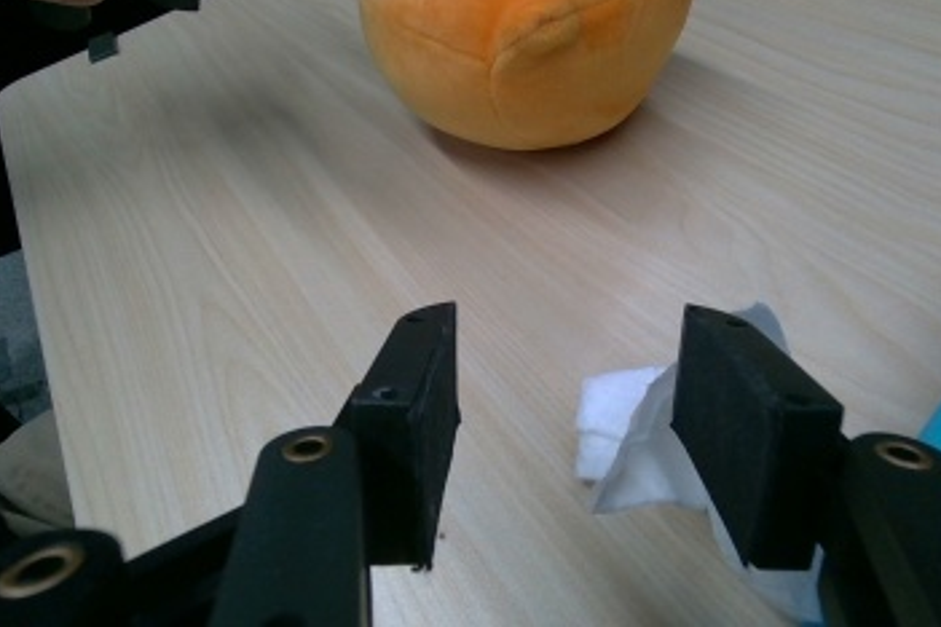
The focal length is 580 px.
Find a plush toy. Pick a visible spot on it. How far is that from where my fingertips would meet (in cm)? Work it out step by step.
Where the fingertips would meet: pixel (557, 339), depth ~ 11.2 cm
Plush toy: pixel (521, 62), depth ~ 21.2 cm
Forward = object depth - fingertip depth = 21.2 - 11.2 = 10.0 cm
Right of the fingertips ~ -0.5 cm
Down from the fingertips ~ -9.5 cm
Total distance = sqrt(forward**2 + right**2 + down**2) = sqrt(10.0**2 + (-0.5)**2 + (-9.5)**2) = 13.8 cm
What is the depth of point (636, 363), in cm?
19.8
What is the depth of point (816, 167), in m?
0.238
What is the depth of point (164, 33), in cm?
46.2
